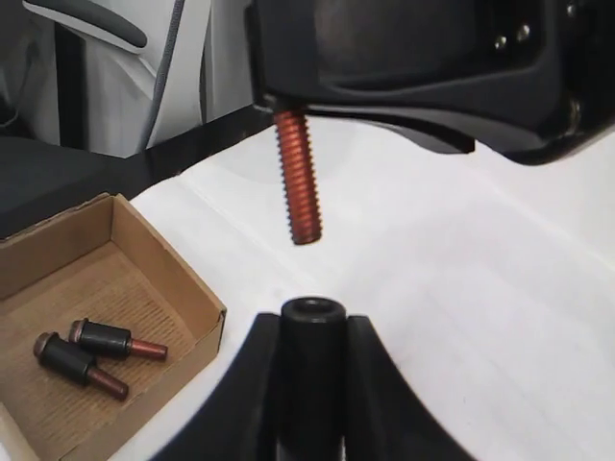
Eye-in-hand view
- the point at (390,250) range from camera: 19 inches
- deeper of the point at (455,112) and the point at (182,317): the point at (182,317)
- distance from camera to the point at (58,261): 15 inches
- less depth (the point at (34,265) vs the point at (455,37)): the point at (455,37)
- depth to the point at (200,131): 24 inches
- line length the point at (455,112) to the point at (182,317): 12 inches
